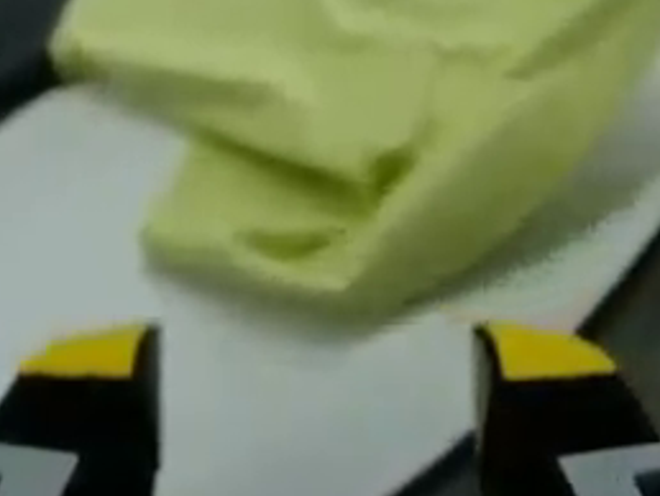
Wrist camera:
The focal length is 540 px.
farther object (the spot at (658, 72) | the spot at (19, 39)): the spot at (658, 72)
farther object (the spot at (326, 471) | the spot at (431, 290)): the spot at (431, 290)
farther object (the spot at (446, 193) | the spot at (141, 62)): the spot at (141, 62)
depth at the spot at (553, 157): 8.5 in
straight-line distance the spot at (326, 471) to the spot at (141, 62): 7.6 in
